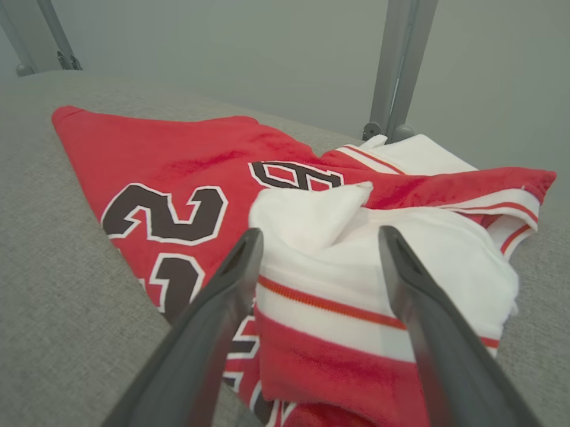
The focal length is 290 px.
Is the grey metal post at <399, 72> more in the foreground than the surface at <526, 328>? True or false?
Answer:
False
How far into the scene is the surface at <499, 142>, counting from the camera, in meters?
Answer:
0.482 m
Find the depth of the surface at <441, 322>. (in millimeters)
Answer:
67 mm
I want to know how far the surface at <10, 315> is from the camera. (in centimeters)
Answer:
15.4 cm
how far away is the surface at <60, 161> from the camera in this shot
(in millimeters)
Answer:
255 mm
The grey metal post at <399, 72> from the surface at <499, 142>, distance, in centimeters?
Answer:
21.6 cm
